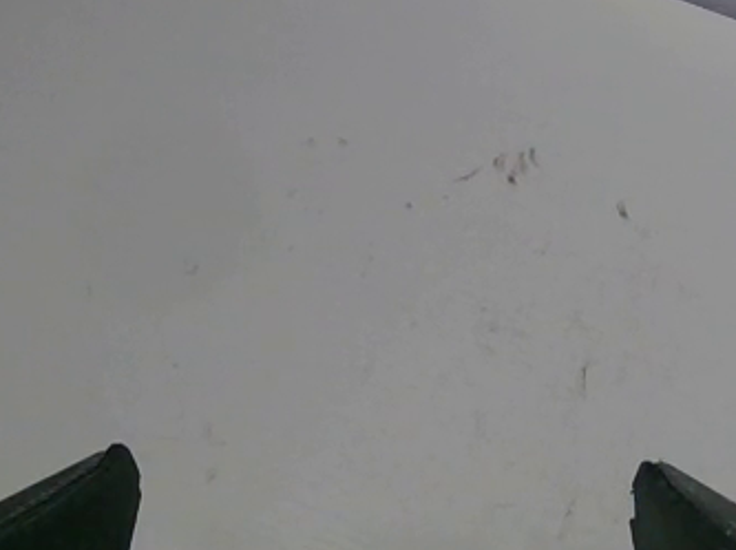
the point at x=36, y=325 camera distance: 29.2 cm
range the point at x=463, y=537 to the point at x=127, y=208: 17.3 cm
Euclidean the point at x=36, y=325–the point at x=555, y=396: 17.7 cm
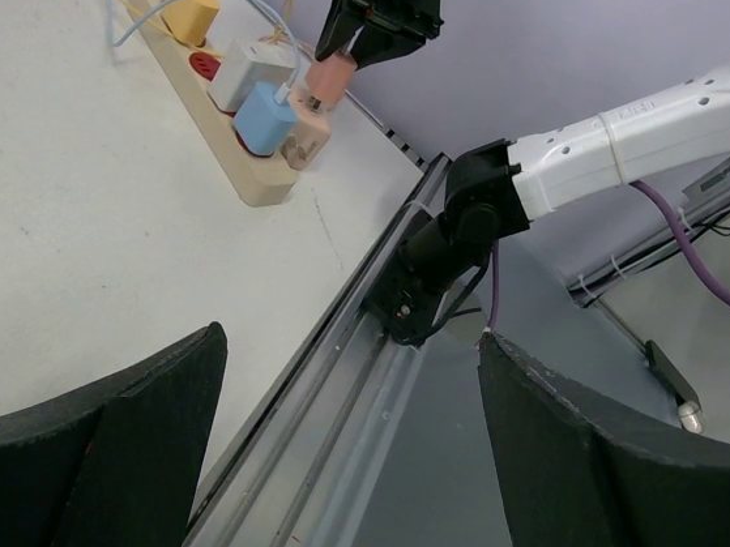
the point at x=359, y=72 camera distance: 74.7 cm
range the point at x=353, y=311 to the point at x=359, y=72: 43.9 cm
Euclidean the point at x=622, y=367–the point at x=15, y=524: 81.8 cm
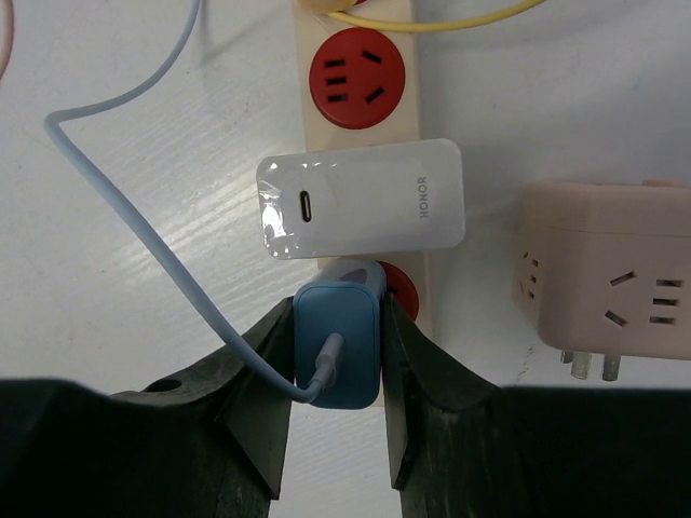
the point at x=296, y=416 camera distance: 22.8 cm
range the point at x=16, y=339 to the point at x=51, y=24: 17.2 cm
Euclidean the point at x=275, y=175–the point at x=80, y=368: 20.4 cm
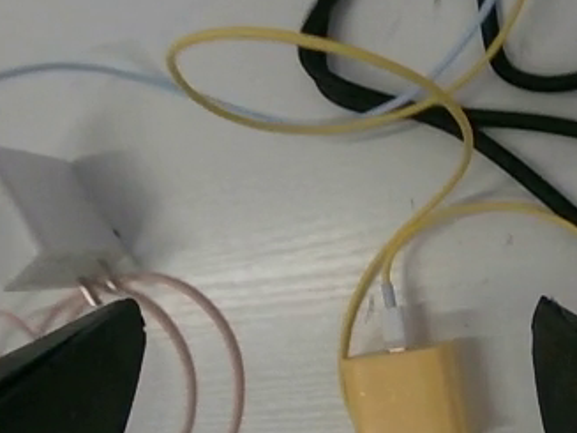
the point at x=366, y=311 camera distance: 28.4 cm
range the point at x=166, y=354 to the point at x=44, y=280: 6.1 cm
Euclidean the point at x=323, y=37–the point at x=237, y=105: 4.9 cm
